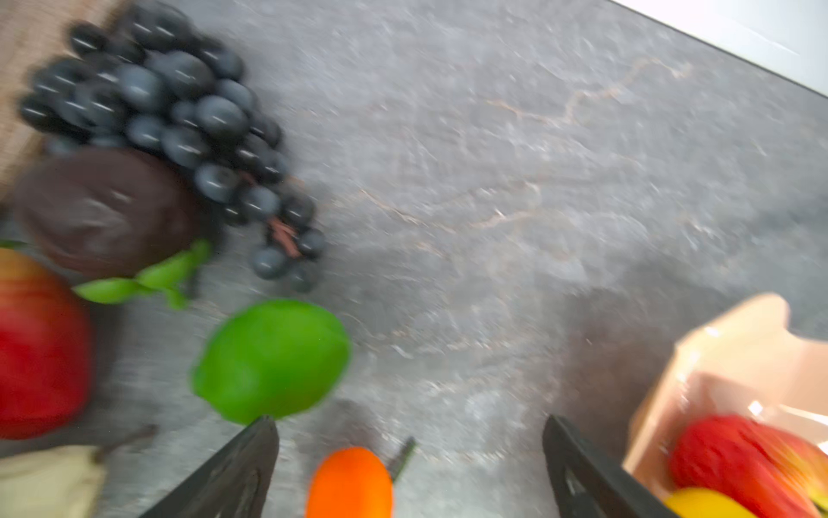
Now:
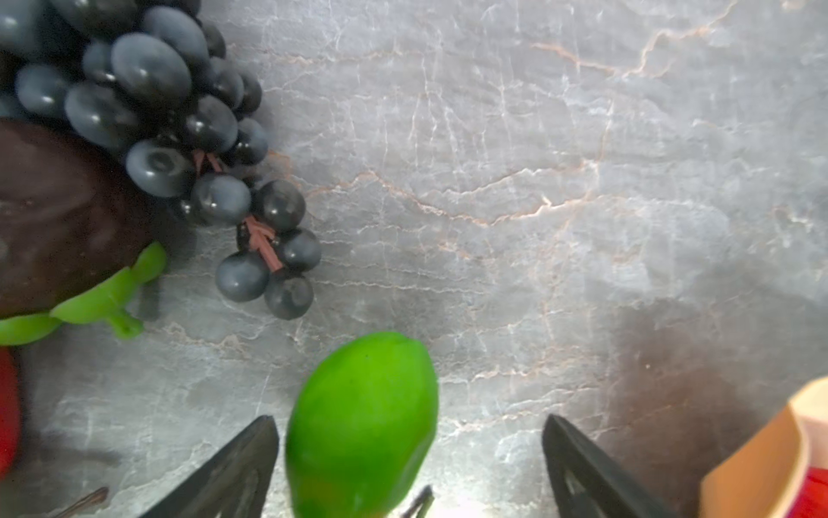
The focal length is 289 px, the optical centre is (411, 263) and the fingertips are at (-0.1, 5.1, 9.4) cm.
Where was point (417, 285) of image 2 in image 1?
[400, 275]
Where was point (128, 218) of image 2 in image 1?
[193, 216]
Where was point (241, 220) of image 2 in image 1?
[269, 221]
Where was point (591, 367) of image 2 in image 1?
[542, 341]
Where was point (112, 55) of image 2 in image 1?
[197, 109]
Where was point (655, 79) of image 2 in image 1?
[579, 125]
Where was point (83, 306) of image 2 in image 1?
[160, 274]
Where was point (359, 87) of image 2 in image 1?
[354, 131]
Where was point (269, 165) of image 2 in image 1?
[287, 185]
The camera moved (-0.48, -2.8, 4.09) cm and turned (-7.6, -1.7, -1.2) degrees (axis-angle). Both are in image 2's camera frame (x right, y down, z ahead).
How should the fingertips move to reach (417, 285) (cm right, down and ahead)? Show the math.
Same point in image 1: (400, 275)
Lens distortion: small
With the camera's turn undone = (400, 275) rotated by (7.6, 1.7, 1.2) degrees = (409, 236)
Parallax in y = 236 - 285 = -49 px
Pixels from centre = 236 - 263 = -27 px
Depth = (focal length · move down - pixels from centre · move ahead) / parallax = (289 · (-2.8) - (-27) · 4.09) / (-49) = (-809.2 - (-110.43)) / (-49) = -698.77 / (-49) = 14.3 cm
Right of the camera = (x - centre x) · depth / focal length = (417 - 411) · 14.3 / 289 = 0.3 cm
Down from the camera = (y - centre y) · depth / focal length = (285 - 263) · 14.3 / 289 = 1.1 cm
Offset = (right, down, depth) - fingertips = (0.3, 1.1, 14.3) - (-0.1, 5.1, 9.4) = (0.4, -4.0, 4.9) cm
Between the fingers? no
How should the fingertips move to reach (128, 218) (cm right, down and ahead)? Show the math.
Same point in image 1: (193, 216)
Lens distortion: small
With the camera's turn undone = (193, 216) rotated by (7.6, 1.7, 1.2) degrees = (201, 172)
Parallax in x = 201 - 128 = 73 px
Pixels from centre = 201 - 411 = -210 px
Depth = (focal length · move right - pixels from centre · move ahead) / parallax = (289 · (-0.48) - (-210) · 4.09) / 73 = (-138.72 - (-858.9)) / 73 = 720.18 / 73 = 9.9 cm
Right of the camera = (x - centre x) · depth / focal length = (128 - 411) · 9.9 / 289 = -9.7 cm
Down from the camera = (y - centre y) · depth / focal length = (218 - 263) · 9.9 / 289 = -1.5 cm
Offset = (right, down, depth) - fingertips = (-9.7, -1.5, 9.9) - (-0.1, 5.1, 9.4) = (-9.6, -6.6, 0.5) cm
Between the fingers? no
